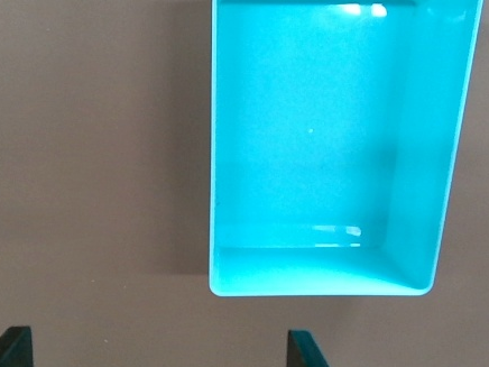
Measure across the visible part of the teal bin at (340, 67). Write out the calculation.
Actual span ≈ 25.6 cm
Edge pixels: (212, 131), (458, 135)
Apparent span = √((458 - 212)² + (135 - 131)²) = 246 px
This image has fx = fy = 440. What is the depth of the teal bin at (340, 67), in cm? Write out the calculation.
Distance = focal length × actual span / apparent span = 440 × 25.6 / 246 = 45.8 cm
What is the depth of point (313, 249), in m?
0.557
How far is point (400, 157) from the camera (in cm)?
52.0
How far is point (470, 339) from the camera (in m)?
0.602
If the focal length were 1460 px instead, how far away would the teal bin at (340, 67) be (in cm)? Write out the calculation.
Distance = focal length × actual span / apparent span = 1460 × 25.6 / 246 = 151.9 cm
